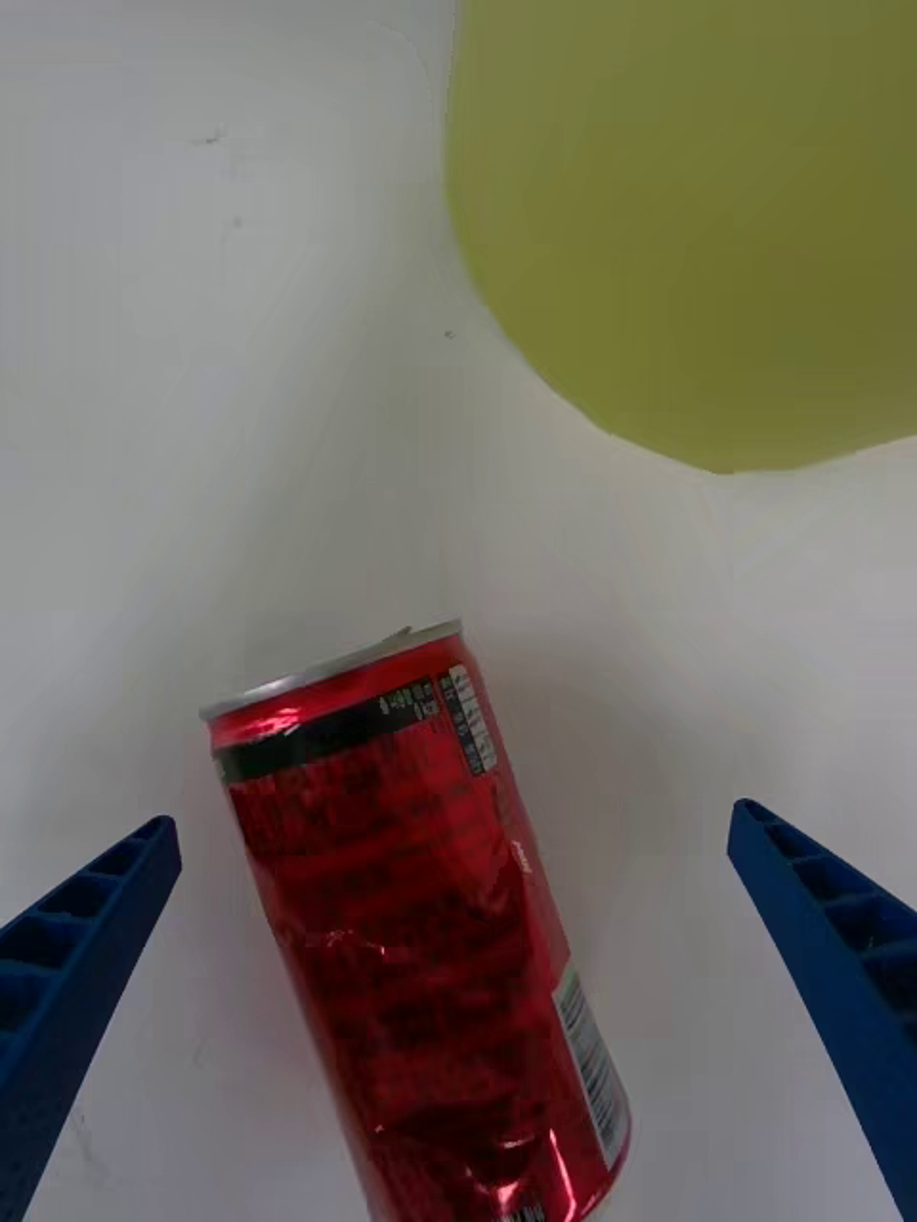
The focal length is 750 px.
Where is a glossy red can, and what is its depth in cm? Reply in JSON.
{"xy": [411, 917], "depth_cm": 12.0}
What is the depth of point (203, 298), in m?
0.174
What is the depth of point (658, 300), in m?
0.137
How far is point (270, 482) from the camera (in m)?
0.173
